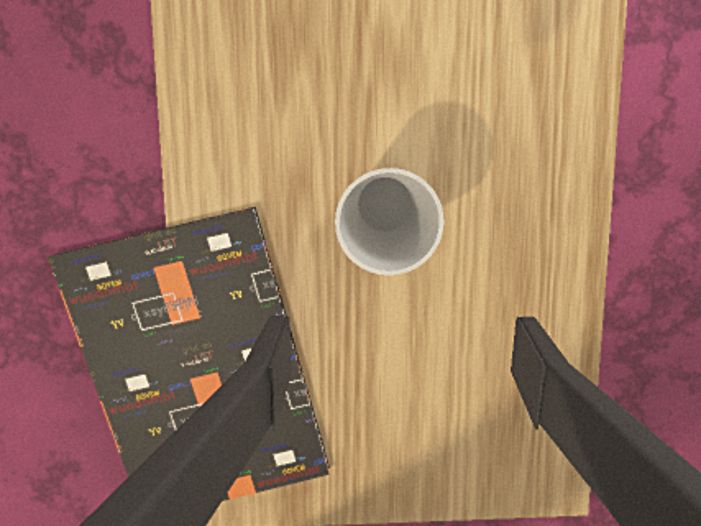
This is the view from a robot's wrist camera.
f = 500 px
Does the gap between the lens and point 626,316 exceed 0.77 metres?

no

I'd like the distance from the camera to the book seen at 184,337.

0.444 metres

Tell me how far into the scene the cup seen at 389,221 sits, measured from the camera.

0.417 metres

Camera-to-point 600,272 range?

0.426 metres

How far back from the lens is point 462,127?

0.398 metres

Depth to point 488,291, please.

0.434 metres

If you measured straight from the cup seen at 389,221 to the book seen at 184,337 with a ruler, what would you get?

0.199 metres

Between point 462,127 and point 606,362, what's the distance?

0.254 metres

